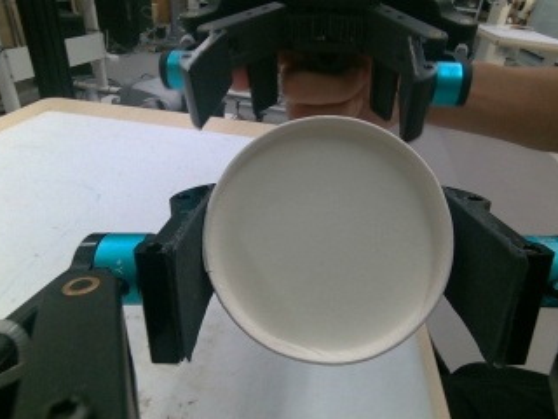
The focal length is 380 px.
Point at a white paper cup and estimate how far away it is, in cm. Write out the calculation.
Position in the image: (328, 229)
Edges: (204, 240), (452, 240)
Apparent size = 452 - 204 = 248 px
Actual size ≈ 5.2 cm
Depth = focal length · actual size / apparent size = 380 · 5.2 / 248 = 8.0 cm
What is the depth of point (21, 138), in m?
0.48
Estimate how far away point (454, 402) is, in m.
0.35
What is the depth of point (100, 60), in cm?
252.5
